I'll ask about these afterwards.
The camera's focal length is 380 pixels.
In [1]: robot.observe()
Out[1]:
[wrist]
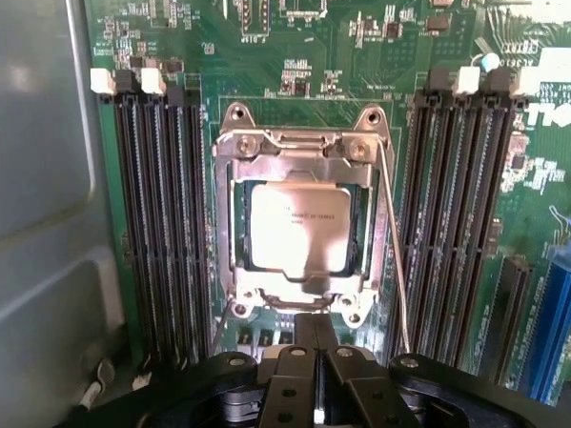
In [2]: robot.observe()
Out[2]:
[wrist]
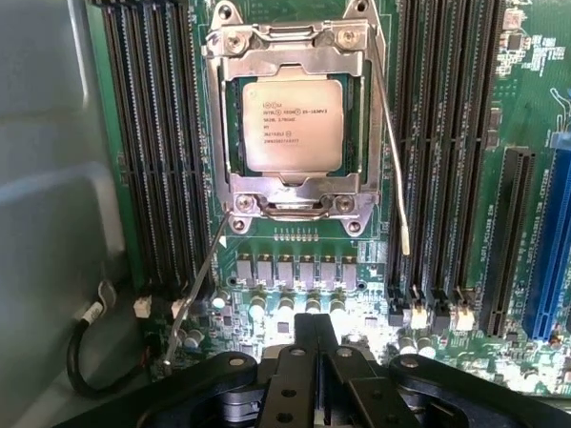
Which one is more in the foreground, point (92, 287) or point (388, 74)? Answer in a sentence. Between point (92, 287) and point (388, 74), the lens is nearest to point (388, 74).
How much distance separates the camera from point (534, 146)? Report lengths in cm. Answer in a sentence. From where the picture was taken, point (534, 146) is about 15.9 cm away.
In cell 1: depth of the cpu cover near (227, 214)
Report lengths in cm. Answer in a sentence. The photo places the cpu cover near (227, 214) at a depth of 16.8 cm.
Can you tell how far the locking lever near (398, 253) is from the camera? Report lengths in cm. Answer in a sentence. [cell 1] The photo places the locking lever near (398, 253) at a depth of 16.6 cm.
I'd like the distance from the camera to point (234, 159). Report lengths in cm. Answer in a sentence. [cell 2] The photo places point (234, 159) at a depth of 17.3 cm.
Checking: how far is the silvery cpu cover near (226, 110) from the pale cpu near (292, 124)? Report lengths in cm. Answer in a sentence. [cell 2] The direct distance between the silvery cpu cover near (226, 110) and the pale cpu near (292, 124) works out to 3.0 cm.
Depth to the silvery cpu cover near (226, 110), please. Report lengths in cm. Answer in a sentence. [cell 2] The silvery cpu cover near (226, 110) appears at a camera distance of 16.4 cm.
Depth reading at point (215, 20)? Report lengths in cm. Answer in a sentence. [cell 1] The distance between the lens and point (215, 20) is 14.7 cm.
